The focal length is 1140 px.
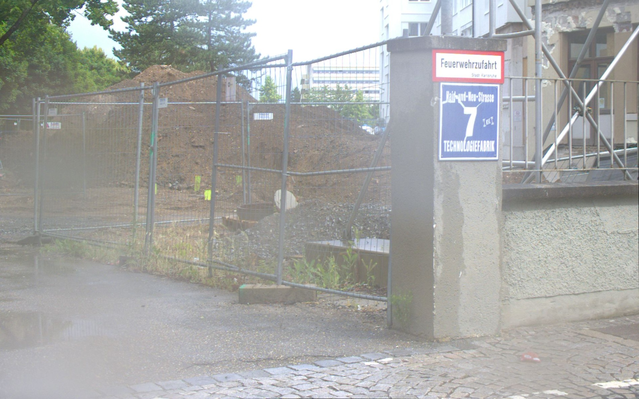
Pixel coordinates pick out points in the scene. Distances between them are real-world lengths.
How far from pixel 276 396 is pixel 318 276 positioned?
3.71 meters

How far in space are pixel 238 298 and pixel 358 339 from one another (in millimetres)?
2232

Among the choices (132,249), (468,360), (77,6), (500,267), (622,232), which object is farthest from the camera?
(77,6)

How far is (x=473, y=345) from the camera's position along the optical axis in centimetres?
740

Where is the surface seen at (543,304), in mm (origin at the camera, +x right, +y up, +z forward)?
(1555, -743, 7844)

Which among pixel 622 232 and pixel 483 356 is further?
pixel 622 232

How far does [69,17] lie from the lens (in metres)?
30.6

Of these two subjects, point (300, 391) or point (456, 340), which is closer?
point (300, 391)

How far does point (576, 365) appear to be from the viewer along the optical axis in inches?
271

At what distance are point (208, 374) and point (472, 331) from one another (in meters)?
1.87

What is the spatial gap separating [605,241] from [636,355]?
1161 mm

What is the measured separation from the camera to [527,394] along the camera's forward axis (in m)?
6.15

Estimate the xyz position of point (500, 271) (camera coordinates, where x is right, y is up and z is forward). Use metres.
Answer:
(1.20, -0.50, 7.48)

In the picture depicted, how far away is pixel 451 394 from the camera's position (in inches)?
242

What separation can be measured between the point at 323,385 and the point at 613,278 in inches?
112

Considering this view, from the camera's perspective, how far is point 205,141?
3074 centimetres

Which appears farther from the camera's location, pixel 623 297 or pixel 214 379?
pixel 623 297

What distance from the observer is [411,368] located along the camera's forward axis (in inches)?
267

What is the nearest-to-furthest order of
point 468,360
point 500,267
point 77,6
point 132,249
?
point 468,360 → point 500,267 → point 132,249 → point 77,6

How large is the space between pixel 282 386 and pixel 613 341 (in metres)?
2.71

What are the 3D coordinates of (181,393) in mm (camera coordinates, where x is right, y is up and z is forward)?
(-735, -1065, 6158)

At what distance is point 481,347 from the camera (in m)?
7.31

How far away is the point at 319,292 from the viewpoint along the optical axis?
9.06m
